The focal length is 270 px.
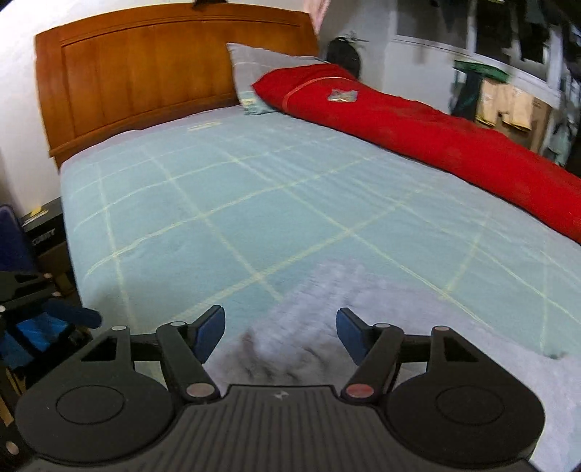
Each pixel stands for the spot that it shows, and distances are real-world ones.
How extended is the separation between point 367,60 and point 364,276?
2341 millimetres

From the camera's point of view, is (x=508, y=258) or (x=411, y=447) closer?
(x=411, y=447)

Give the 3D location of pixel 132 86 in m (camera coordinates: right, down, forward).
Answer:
(-0.585, -0.635, 0.784)

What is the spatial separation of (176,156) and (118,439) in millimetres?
667

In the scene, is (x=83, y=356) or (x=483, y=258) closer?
(x=83, y=356)

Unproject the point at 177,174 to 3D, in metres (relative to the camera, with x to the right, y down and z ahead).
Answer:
(-0.221, -0.157, 0.518)

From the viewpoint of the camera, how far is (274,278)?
1.001ft

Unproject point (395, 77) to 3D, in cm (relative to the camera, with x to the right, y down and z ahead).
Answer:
(105.4, -161.0, 197.9)

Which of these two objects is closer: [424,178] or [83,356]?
[83,356]

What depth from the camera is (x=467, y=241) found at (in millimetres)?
366

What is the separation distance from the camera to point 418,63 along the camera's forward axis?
1.740m

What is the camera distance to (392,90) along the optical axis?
207.3 cm

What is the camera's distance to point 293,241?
35.8cm

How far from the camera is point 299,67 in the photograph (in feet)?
3.382

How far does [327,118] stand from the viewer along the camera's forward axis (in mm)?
803

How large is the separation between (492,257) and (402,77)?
2.389 m

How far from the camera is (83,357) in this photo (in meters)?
0.064

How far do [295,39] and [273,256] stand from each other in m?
1.451

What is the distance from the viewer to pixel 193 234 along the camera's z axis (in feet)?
1.206

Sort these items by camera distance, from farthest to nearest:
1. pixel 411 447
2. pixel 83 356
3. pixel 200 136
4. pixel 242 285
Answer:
1. pixel 200 136
2. pixel 242 285
3. pixel 83 356
4. pixel 411 447

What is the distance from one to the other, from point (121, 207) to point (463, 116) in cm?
183.3

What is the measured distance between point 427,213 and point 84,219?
2.074ft

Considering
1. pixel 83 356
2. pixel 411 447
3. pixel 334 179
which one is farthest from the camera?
pixel 334 179
